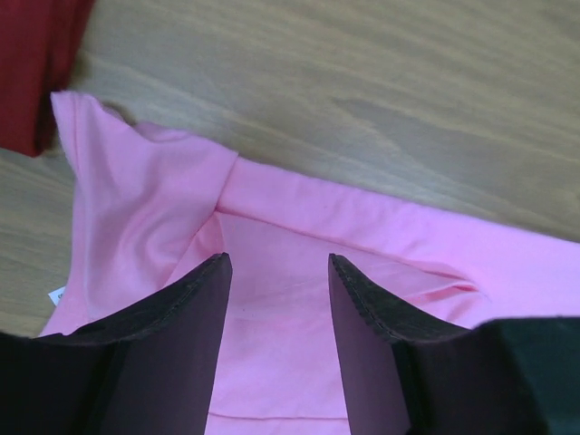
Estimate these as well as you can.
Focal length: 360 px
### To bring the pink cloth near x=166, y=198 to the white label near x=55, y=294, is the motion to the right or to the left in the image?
left

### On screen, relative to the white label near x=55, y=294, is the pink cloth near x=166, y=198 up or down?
up

